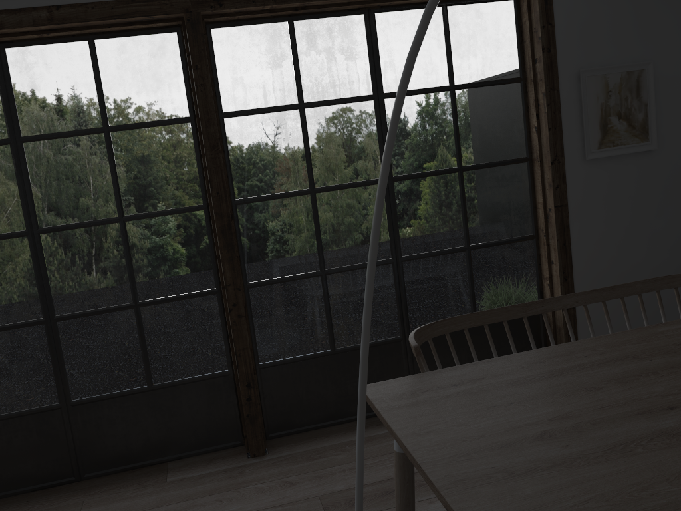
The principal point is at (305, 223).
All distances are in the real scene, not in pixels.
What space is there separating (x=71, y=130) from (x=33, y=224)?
18.8 inches

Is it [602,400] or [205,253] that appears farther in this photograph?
[205,253]

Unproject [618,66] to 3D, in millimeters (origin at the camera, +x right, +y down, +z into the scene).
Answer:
(1639, -826, 3090)

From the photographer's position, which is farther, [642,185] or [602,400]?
[642,185]

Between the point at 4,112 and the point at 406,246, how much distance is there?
2.07 m

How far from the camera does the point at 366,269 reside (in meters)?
3.12

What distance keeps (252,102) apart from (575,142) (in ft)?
5.63

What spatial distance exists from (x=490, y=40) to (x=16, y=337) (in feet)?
9.26

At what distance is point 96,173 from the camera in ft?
9.22

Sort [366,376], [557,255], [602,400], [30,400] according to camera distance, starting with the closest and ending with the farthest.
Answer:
[366,376] → [602,400] → [30,400] → [557,255]

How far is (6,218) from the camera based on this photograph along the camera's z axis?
276 cm

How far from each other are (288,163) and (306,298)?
707mm

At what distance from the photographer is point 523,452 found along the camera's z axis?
1325 mm

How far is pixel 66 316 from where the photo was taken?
2.84m

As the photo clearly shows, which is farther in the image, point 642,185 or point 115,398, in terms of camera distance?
point 642,185

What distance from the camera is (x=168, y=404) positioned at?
299 cm

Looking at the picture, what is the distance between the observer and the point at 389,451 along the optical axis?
9.30ft

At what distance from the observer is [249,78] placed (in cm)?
290

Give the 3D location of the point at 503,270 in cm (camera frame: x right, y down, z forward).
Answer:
(110, 26, 327)

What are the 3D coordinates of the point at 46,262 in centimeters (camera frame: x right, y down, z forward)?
(-124, 18, 281)

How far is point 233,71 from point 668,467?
2366 mm

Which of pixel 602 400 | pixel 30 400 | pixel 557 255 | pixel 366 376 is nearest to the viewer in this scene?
pixel 366 376

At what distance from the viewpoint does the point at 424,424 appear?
151cm
